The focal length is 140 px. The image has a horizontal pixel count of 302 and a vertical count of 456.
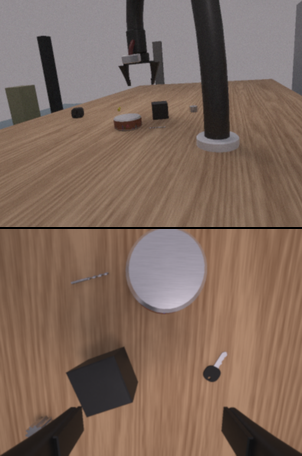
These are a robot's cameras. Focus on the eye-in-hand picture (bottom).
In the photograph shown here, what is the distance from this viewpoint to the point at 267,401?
202mm

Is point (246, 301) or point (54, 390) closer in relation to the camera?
point (246, 301)

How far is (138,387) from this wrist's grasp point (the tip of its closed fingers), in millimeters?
125

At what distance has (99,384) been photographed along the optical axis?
0.482 ft

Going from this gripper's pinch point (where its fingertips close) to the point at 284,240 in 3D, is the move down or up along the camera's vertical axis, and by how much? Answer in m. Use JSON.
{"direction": "up", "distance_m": 0.165}

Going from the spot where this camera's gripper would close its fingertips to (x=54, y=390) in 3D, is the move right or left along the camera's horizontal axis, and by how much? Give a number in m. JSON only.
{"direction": "left", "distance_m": 0.141}

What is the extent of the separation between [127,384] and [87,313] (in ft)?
0.353

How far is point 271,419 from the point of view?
0.677ft

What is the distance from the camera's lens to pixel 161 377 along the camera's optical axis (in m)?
0.201

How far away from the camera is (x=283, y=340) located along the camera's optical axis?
0.189 meters

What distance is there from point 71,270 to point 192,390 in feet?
0.737

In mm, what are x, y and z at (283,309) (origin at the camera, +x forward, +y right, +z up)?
(183, 168, 42)

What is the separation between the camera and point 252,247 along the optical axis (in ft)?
0.568

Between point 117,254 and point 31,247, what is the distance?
108 millimetres

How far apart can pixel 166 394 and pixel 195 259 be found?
6.65 inches

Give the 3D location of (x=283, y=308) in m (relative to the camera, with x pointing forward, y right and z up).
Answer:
(0.183, 0.168, 0.042)

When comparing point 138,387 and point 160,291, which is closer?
point 160,291

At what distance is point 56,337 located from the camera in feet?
0.640

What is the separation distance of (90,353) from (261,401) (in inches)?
9.82

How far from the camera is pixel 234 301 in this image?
0.183 m

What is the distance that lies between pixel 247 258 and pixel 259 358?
0.128m

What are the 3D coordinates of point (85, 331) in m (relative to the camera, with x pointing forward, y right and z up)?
(0.193, -0.088, 0.014)

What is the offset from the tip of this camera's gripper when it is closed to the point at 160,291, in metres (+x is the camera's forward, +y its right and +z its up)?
(0.068, 0.009, 0.096)

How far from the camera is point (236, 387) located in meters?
0.200

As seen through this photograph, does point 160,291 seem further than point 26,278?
No
